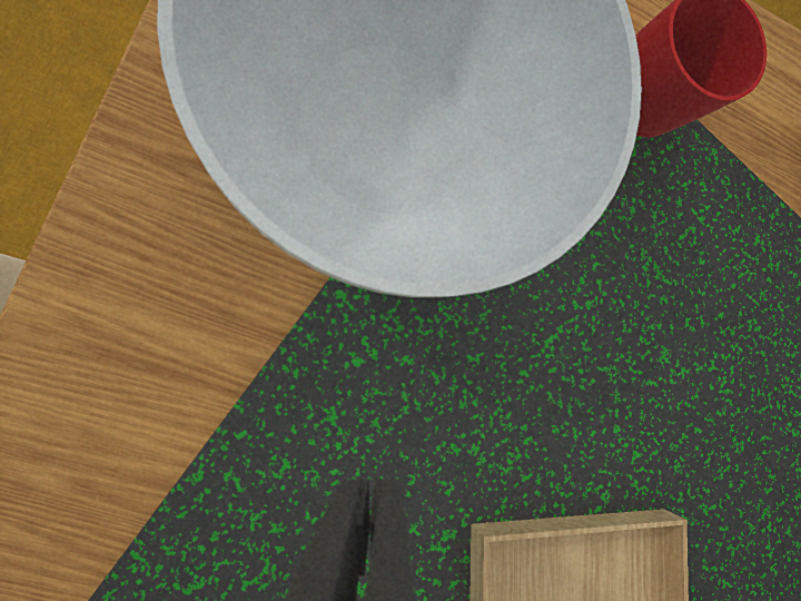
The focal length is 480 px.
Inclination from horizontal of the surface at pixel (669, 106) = 88°
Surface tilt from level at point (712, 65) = 88°
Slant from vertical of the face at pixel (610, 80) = 8°
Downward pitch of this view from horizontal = 75°
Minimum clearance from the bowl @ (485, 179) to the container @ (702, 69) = 4.1 cm
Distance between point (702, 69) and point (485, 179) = 12.9 cm
